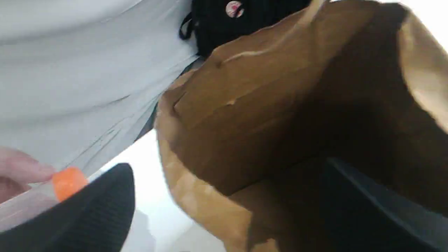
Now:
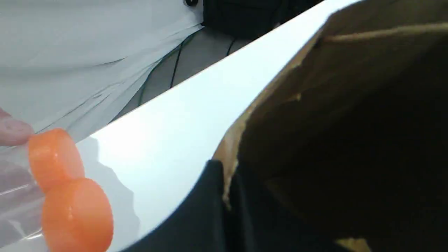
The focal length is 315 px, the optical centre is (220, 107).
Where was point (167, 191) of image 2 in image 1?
[169, 203]
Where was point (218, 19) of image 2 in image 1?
[212, 47]
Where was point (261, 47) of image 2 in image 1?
hidden
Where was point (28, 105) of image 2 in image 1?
[49, 148]
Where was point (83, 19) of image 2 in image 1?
[91, 64]
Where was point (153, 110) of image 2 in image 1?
[152, 139]
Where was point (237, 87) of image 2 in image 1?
hidden
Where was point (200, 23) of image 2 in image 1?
[196, 54]
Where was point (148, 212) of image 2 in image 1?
[155, 221]
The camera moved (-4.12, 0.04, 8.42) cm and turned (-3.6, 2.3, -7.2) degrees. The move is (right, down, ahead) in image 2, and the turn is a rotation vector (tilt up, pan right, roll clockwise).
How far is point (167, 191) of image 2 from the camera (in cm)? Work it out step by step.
Match in image 1: (169, 203)
Lens distortion: small
Corrected for the turn = (169, 203) rotated by (3.6, -2.3, 7.2) degrees = (147, 175)
Parallax in x = 147 - 167 = -20 px
Pixels from centre = 147 - 220 = -73 px
Depth = (focal length * move right - pixels from centre * move ahead) / parallax = (315 * (-4.12) - (-73) * 8.42) / (-20) = (-1297.8 - (-614.66)) / (-20) = -683.14 / (-20) = 34.2 cm
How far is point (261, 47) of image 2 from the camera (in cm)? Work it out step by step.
Match in image 1: hidden, so can't triangulate
Depth: about 40.6 cm
